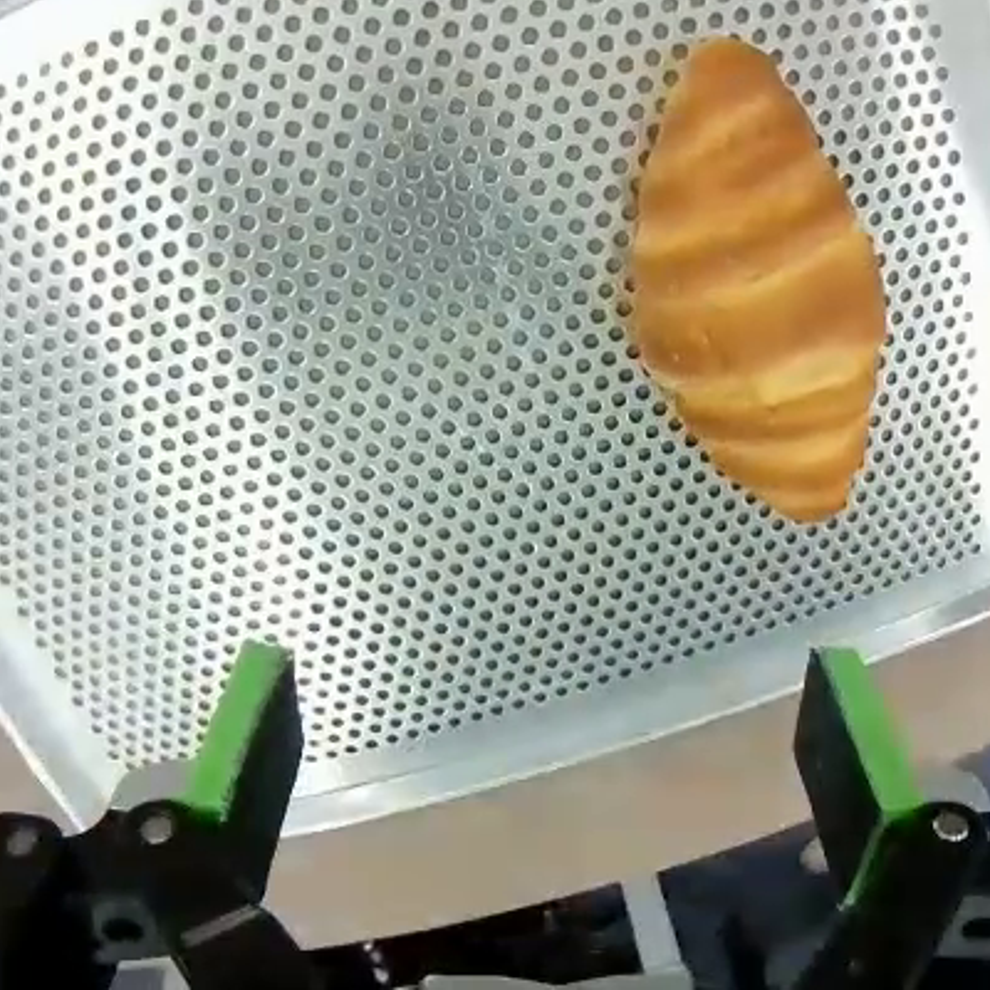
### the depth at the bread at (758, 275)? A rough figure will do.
Around 0.22 metres.

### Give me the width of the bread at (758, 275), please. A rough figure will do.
Approximately 0.07 metres.

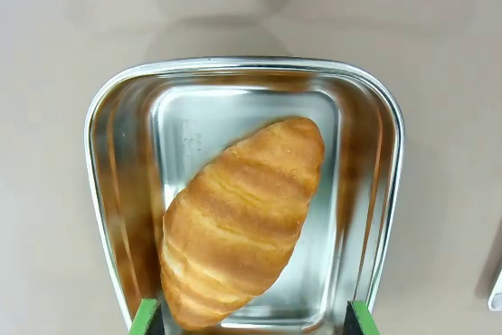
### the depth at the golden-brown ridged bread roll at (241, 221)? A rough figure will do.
Around 0.14 metres.

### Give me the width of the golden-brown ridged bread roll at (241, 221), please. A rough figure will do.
Approximately 0.06 metres.

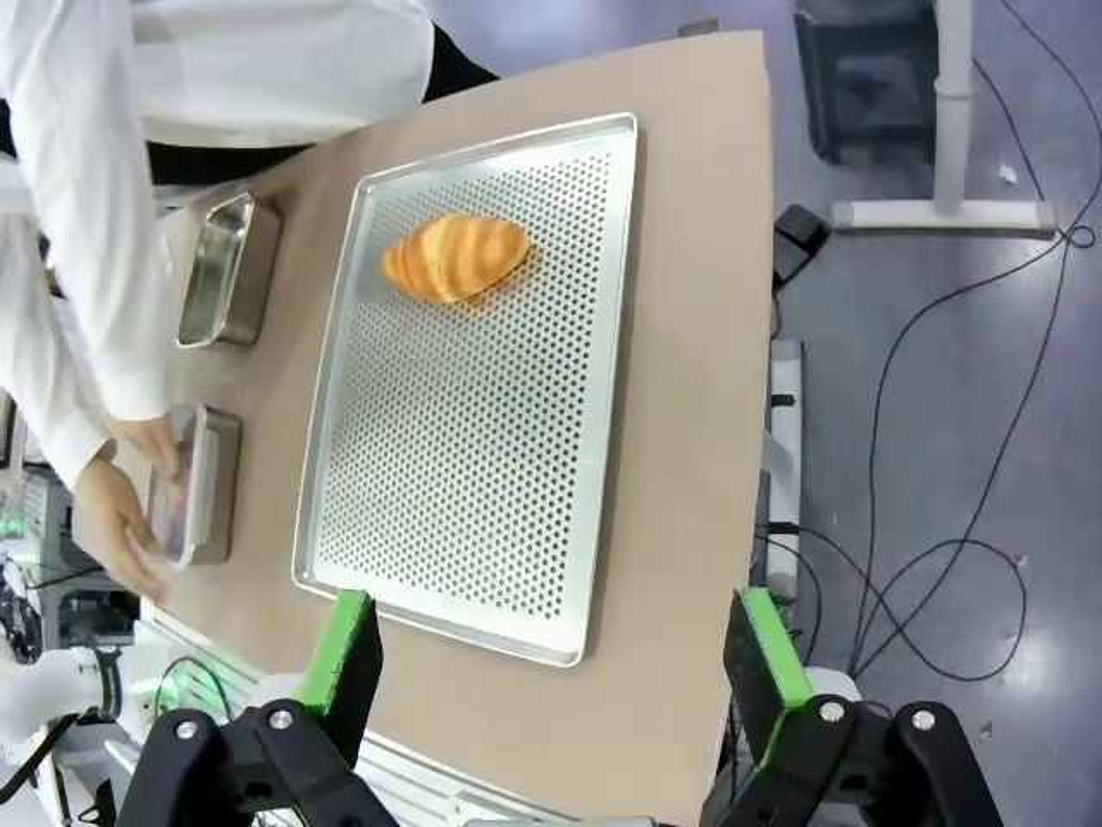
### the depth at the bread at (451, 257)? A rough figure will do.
Around 0.46 metres.

